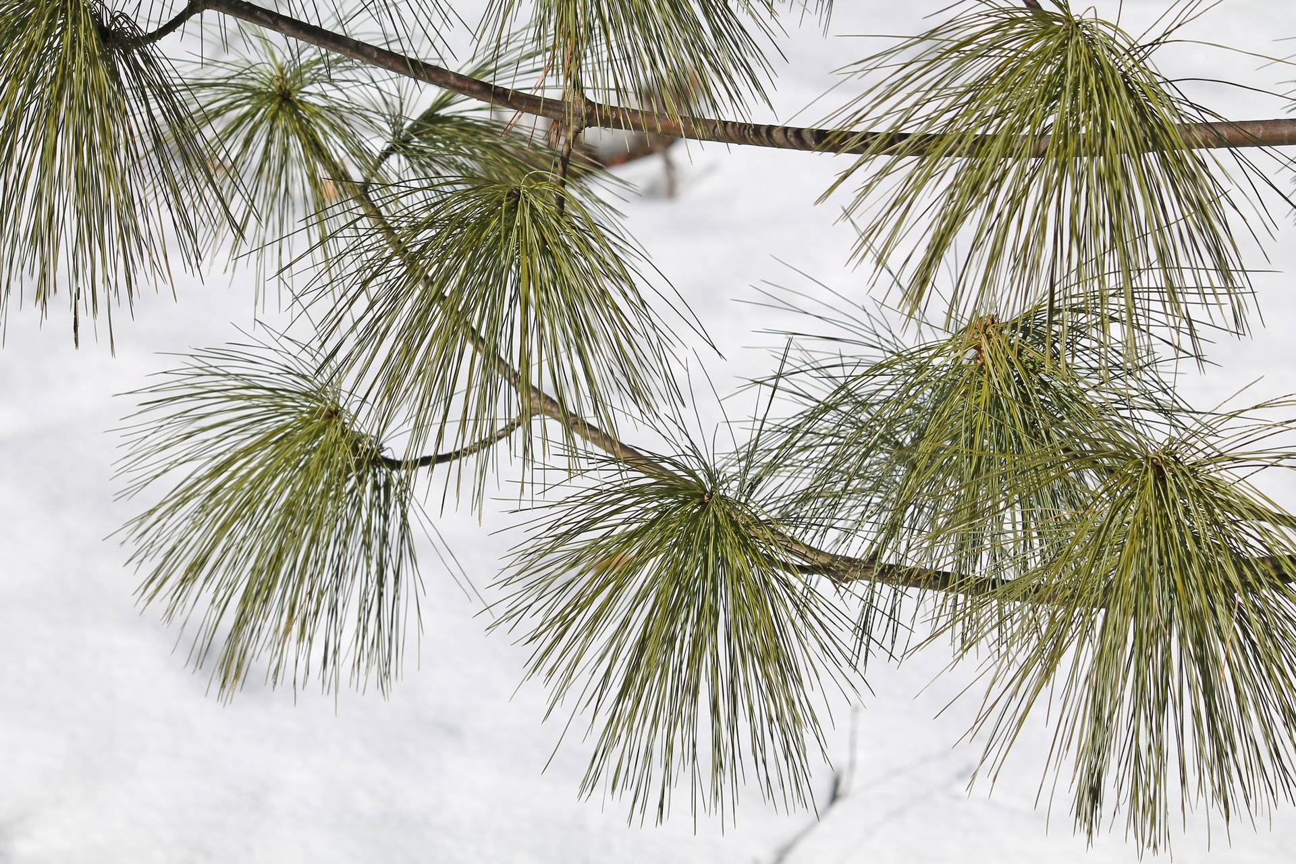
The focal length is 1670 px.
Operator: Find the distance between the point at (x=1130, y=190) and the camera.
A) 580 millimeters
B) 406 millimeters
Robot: B)
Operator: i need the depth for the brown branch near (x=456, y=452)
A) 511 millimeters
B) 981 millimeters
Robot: A)
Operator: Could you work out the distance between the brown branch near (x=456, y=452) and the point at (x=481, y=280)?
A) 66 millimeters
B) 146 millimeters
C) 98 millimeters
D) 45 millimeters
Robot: A)
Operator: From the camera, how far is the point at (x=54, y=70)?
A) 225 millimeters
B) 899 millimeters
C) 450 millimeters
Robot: C)
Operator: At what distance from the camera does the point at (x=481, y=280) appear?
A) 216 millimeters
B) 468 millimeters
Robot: B)
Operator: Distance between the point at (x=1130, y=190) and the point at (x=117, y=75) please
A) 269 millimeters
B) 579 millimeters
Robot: A)
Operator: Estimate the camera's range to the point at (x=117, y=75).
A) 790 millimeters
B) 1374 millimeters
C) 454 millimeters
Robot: C)
